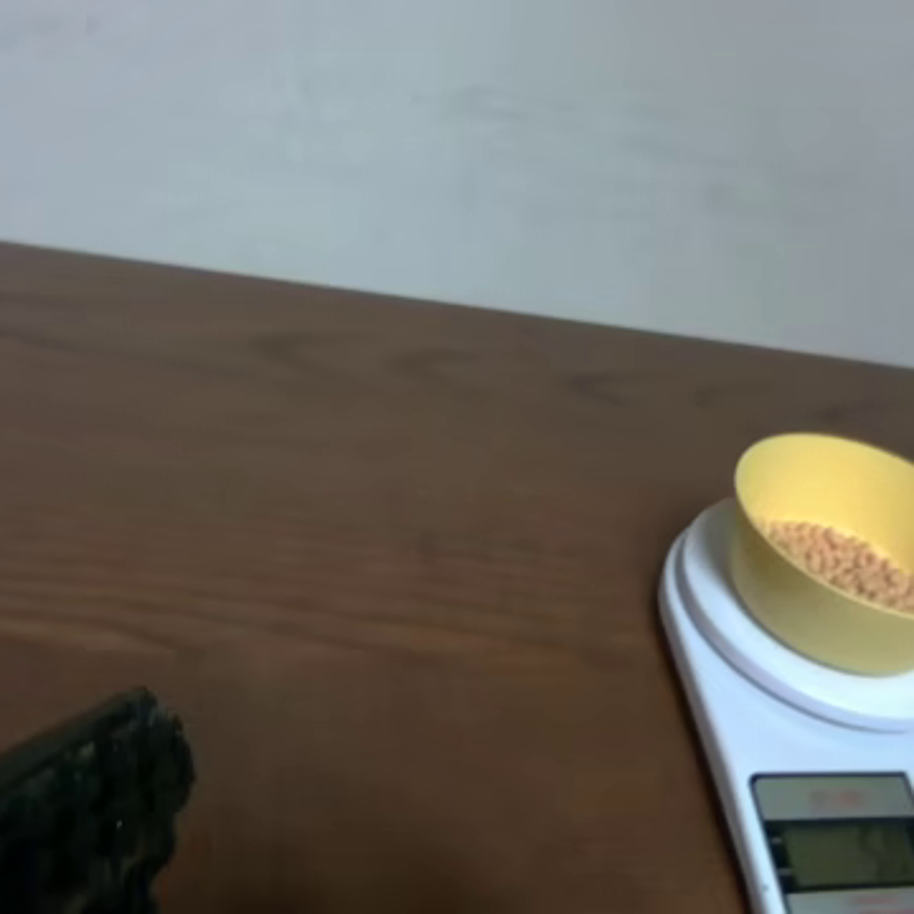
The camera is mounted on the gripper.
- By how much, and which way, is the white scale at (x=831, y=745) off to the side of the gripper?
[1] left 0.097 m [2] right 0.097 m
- 2
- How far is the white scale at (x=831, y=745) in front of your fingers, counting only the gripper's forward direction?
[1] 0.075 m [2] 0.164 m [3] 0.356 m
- 2
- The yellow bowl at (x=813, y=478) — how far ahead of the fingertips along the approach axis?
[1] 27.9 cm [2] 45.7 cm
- 1
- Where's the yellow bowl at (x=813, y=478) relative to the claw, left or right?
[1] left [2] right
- 2
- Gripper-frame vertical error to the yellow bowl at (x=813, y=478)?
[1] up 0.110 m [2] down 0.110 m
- 2
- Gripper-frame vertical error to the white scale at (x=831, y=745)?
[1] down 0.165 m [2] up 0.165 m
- 1
